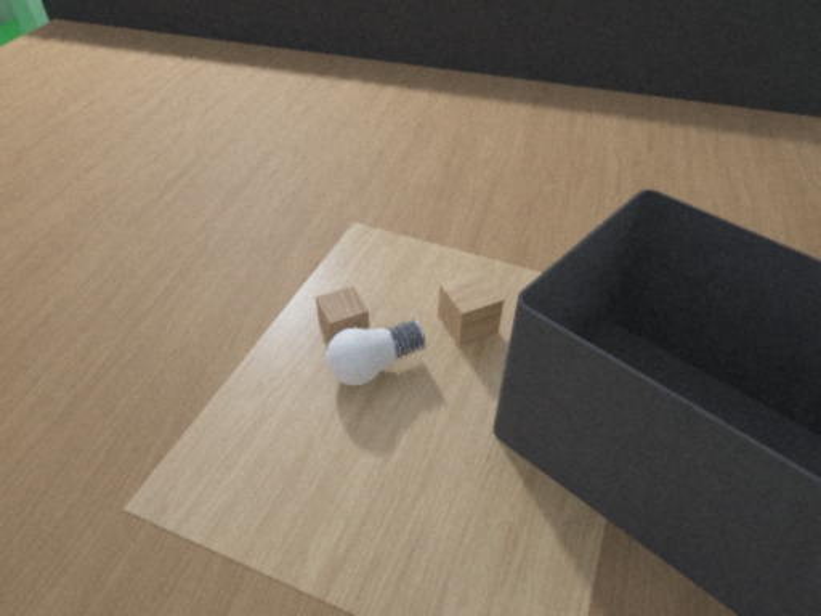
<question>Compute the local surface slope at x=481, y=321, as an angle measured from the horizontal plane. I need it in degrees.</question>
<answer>90 degrees.</answer>
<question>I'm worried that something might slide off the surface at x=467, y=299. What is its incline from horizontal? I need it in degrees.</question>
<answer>0 degrees.</answer>
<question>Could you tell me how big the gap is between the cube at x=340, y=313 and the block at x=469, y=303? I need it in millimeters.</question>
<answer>62 mm.</answer>
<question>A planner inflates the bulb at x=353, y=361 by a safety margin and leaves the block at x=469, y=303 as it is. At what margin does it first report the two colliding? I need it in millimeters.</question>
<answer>32 mm.</answer>
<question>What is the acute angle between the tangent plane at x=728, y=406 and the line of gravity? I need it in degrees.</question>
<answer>90 degrees.</answer>
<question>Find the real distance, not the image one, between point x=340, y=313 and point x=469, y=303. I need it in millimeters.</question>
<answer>99 mm.</answer>
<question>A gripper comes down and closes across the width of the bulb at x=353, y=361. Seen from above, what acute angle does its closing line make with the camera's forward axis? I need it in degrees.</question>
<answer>26 degrees.</answer>
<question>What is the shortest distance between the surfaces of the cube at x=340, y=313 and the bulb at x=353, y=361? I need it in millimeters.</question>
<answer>9 mm.</answer>
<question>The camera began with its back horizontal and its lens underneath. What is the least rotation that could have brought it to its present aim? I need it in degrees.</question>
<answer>45 degrees.</answer>
